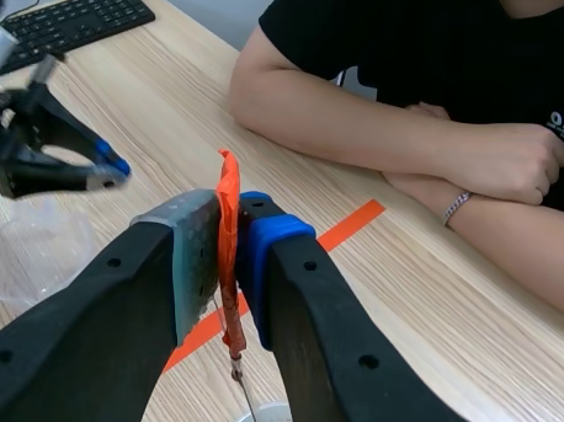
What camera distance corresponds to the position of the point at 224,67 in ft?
2.277

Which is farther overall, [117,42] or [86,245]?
[117,42]

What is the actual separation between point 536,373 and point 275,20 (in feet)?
1.440

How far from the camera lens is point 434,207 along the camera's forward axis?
1.675 feet

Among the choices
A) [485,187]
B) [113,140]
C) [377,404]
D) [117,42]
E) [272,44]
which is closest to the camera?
[377,404]

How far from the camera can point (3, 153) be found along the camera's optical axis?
1.049ft

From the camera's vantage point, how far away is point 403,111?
50.1 cm

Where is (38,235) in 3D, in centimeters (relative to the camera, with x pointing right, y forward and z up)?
(-25.8, 50.6, -2.6)

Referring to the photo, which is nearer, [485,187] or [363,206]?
[485,187]

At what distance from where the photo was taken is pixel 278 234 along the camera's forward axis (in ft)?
0.333

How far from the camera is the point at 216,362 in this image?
0.422m

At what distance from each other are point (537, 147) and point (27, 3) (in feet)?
3.018

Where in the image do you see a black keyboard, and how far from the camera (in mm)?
(74, 19), 744 mm

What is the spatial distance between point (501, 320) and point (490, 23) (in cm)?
28.1

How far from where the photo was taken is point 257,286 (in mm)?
107

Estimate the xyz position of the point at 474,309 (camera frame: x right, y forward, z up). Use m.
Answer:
(0.181, 0.456, -0.093)

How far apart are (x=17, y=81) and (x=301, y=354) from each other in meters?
0.726

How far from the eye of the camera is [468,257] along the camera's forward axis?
49.2 centimetres
